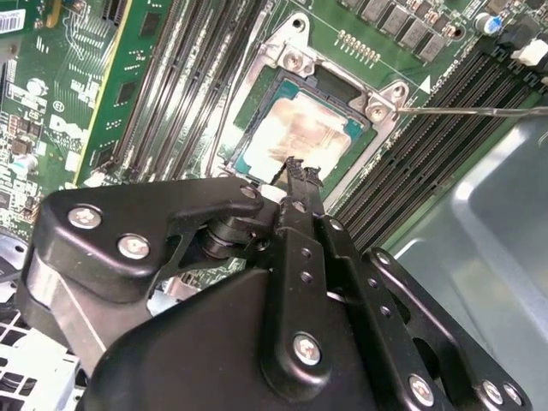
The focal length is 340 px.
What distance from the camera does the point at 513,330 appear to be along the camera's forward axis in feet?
0.44

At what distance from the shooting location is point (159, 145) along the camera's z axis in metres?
0.17

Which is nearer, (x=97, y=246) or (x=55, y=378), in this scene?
(x=97, y=246)

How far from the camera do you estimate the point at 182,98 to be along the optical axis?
15.9 centimetres

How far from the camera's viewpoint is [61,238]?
0.06m

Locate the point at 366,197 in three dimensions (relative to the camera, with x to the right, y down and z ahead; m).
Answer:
(0.052, -0.004, 0.191)

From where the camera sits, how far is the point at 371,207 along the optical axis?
7.62 inches

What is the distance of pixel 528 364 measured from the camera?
0.12m

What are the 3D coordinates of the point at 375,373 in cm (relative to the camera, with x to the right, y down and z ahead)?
(2.2, 3.5, 7.0)

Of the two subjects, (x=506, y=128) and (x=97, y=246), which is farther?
(x=506, y=128)

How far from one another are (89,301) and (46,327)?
19mm

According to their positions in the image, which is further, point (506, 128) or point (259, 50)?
point (506, 128)

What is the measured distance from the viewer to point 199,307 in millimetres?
67

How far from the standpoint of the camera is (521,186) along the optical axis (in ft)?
0.52

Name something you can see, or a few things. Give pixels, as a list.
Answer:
- thin wire locking lever (479, 109)

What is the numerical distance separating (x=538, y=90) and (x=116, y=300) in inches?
7.40

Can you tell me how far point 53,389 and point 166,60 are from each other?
21.7 centimetres

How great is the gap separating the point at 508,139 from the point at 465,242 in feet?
0.19
